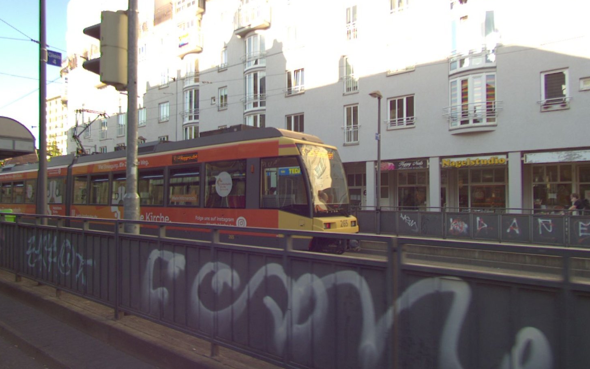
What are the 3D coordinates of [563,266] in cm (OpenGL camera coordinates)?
(533, -159, -855)

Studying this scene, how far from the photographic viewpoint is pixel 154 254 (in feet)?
36.5

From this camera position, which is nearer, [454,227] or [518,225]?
[518,225]

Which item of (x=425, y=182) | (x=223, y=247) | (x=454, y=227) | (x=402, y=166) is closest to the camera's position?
(x=223, y=247)

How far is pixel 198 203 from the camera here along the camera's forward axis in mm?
11946

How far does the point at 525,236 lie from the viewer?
1076 cm

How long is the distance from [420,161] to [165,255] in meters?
13.8

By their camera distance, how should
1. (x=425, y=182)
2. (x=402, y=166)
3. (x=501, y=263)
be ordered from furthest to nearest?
(x=425, y=182)
(x=402, y=166)
(x=501, y=263)

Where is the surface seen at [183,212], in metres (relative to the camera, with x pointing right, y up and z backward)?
(-3.28, -0.79, -11.69)

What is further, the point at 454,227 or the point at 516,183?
the point at 516,183

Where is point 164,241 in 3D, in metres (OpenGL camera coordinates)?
(-4.02, -1.70, -12.18)

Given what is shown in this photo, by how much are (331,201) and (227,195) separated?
282cm

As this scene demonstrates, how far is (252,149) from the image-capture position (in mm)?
10209

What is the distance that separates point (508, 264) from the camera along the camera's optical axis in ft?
29.9

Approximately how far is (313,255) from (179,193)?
6120 millimetres

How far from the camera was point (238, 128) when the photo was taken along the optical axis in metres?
11.0

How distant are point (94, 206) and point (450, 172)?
57.5 ft

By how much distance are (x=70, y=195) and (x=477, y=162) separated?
17868mm

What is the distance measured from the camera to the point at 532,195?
66.4 feet

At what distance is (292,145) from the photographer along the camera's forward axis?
972 centimetres

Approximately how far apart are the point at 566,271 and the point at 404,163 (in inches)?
503

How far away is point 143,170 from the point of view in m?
13.2

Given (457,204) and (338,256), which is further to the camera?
(457,204)
